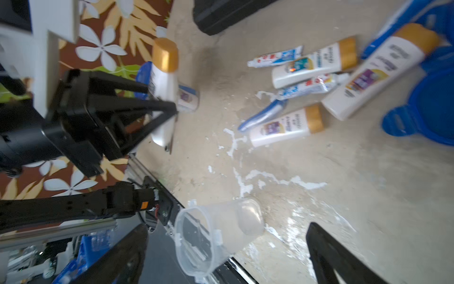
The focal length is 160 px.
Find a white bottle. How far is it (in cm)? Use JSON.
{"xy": [300, 123], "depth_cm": 25.0}
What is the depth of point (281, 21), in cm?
32.1
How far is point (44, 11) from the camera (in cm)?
10.3
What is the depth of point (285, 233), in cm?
26.6
